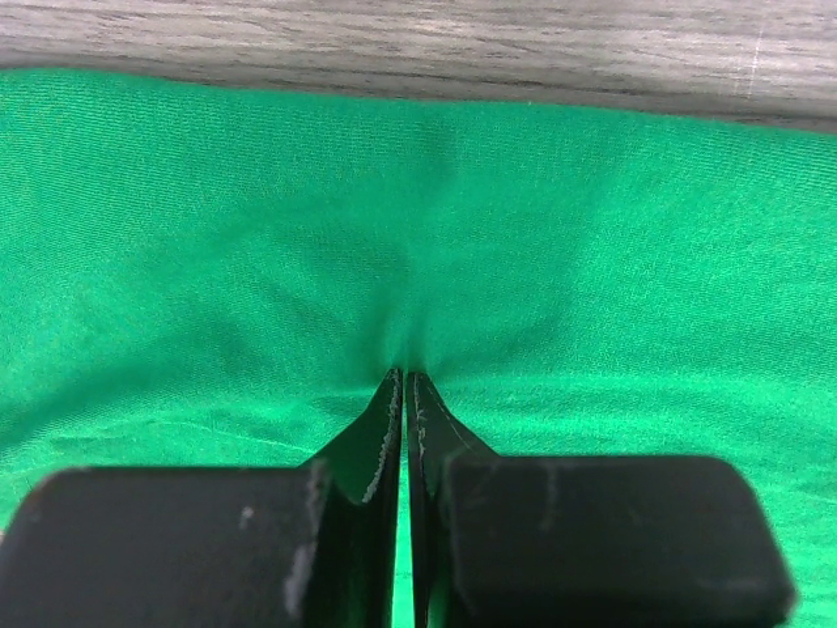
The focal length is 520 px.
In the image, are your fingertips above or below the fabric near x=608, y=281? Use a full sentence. The fingertips appear below the fabric near x=608, y=281 in the image.
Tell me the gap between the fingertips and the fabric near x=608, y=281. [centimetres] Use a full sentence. The fabric near x=608, y=281 lies roughly 6.1 centimeters from the fingertips.
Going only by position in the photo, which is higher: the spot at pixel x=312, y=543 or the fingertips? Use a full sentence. The fingertips are higher in the photo.
